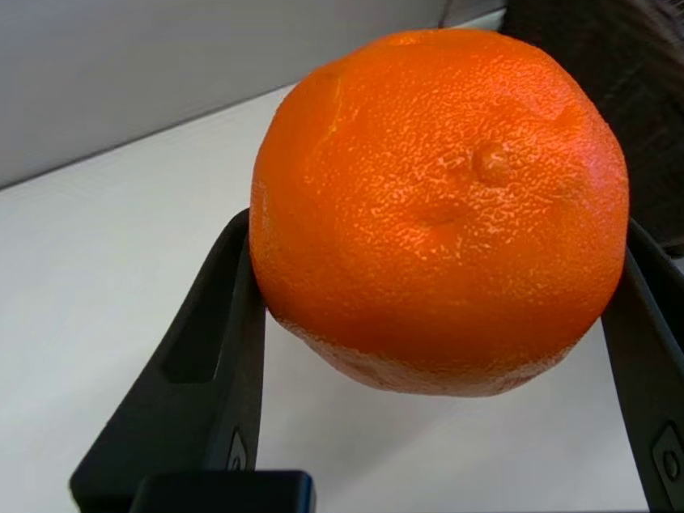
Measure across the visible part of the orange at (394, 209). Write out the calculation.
Actual size ≈ 6.4 cm
Edges: (251, 204), (627, 219)
Size in the image = √((627 - 251)² + (219 - 204)²) = 376 px
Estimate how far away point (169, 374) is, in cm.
8.2
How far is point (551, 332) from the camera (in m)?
0.081
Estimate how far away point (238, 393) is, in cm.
8.4
